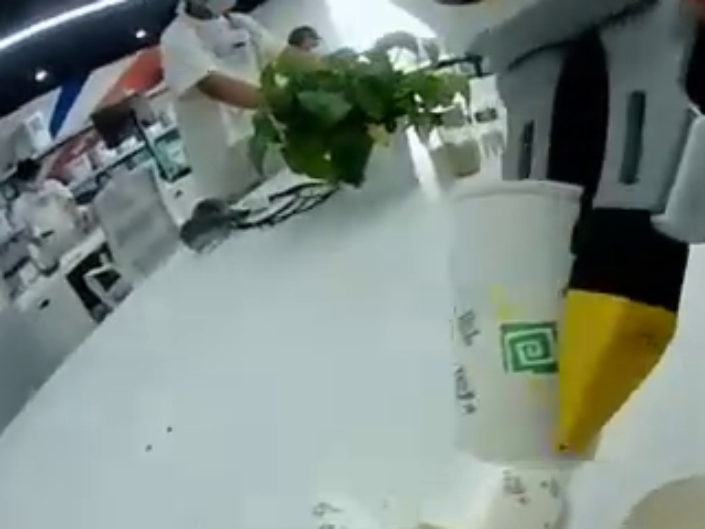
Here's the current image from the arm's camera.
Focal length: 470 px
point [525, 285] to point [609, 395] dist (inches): 1.6
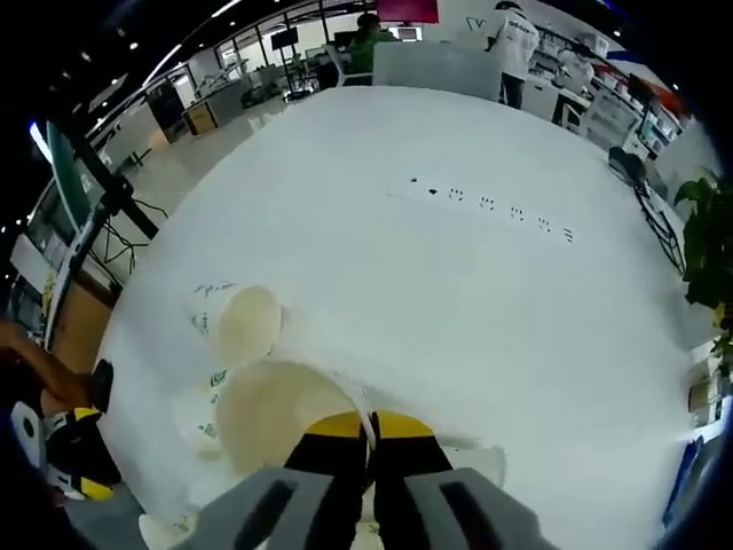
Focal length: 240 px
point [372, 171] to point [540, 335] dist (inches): 12.0
